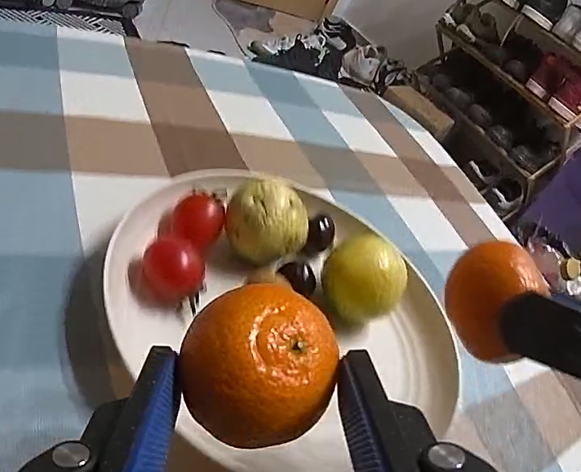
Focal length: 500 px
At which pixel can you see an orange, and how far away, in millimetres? (260, 377), 118 mm
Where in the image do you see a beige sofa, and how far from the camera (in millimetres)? Not in frame.
